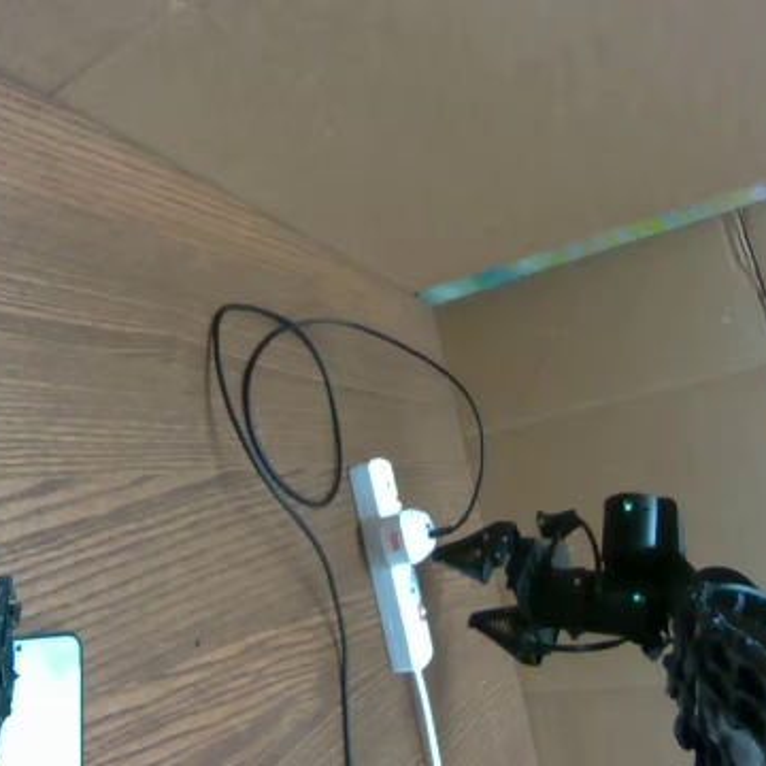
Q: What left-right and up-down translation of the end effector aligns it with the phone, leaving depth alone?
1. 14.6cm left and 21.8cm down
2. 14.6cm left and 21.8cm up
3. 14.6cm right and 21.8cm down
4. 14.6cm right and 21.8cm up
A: 1
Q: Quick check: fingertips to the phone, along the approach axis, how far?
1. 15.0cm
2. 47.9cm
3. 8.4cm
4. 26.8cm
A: 1
